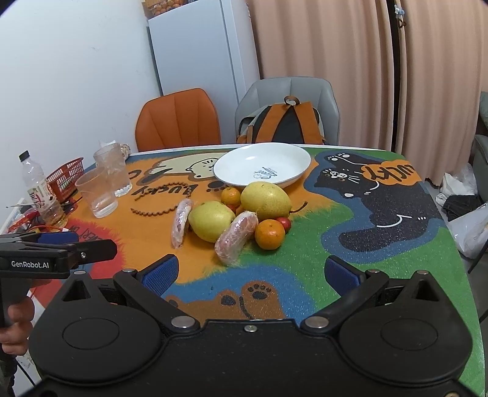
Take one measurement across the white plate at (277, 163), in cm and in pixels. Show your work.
Actual span ≈ 20.4 cm
Edge pixels: (215, 163), (308, 165)
Apparent span = √((308 - 215)² + (165 - 163)²) = 93 px
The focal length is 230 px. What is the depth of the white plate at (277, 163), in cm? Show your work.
Distance = focal length × actual span / apparent span = 230 × 20.4 / 93 = 50.5 cm
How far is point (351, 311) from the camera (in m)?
0.06
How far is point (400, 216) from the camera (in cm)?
33.3
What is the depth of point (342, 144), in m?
1.61
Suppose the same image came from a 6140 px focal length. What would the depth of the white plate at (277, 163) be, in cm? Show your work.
Distance = focal length × actual span / apparent span = 6140 × 20.4 / 93 = 1346.8 cm
